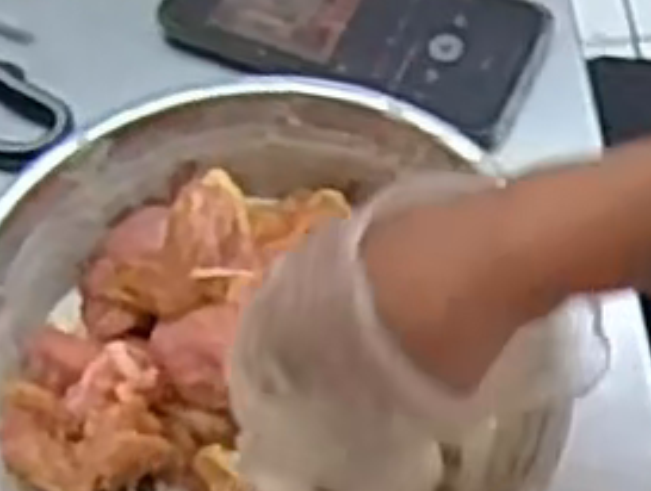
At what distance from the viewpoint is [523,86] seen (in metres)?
0.712

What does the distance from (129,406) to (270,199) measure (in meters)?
0.111

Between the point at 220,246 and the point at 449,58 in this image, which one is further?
the point at 449,58

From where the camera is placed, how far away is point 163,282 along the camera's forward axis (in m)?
0.619

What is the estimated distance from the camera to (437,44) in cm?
71.4

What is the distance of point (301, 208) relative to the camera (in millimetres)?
644

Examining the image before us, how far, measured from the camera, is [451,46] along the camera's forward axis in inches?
28.10

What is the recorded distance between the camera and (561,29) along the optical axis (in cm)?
72.3

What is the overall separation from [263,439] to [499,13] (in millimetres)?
268

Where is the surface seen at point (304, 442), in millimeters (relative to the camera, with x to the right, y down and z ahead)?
(-7, 66, 536)

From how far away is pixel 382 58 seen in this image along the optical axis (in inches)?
27.97

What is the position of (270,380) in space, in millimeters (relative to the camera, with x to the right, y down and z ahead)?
(-18, 44, 528)

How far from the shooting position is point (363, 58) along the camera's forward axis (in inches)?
27.98

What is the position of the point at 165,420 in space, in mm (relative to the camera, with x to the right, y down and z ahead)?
(-60, 66, 609)

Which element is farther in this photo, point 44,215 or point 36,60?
point 36,60

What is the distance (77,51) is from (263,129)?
13.6 cm

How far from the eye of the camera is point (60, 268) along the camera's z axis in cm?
64.4

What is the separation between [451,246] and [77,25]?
0.331 metres

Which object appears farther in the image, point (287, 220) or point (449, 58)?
point (449, 58)

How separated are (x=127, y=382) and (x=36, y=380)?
3.9 cm

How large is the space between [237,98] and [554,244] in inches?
8.56
